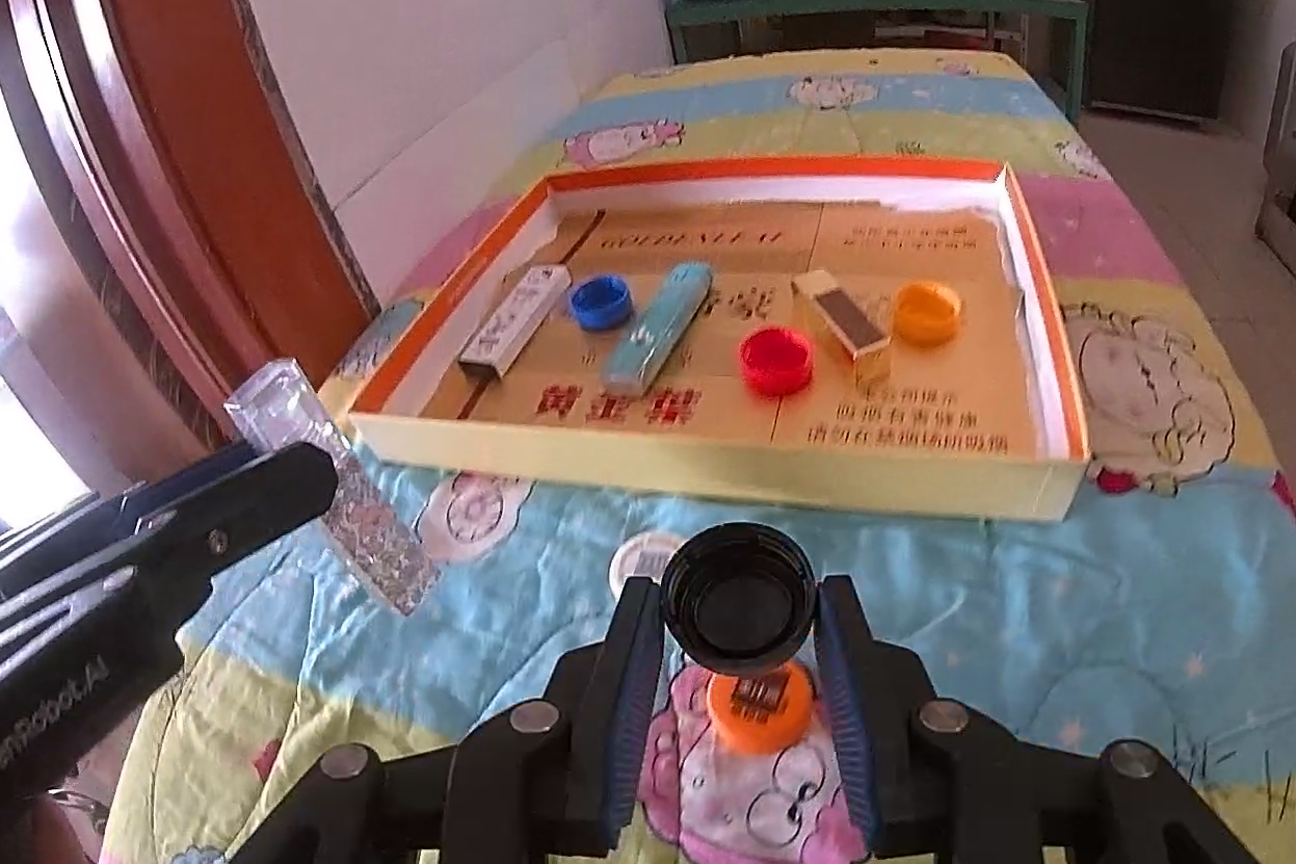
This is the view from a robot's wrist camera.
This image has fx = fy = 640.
Pulled directly away from the camera, would the red cap seen at (774, 358) lead the way ahead of the black cap seen at (739, 593)?
Yes.
With equal real widths, which would appear wider in the image: the black cap seen at (739, 593) or the red cap seen at (774, 358)?
The black cap.
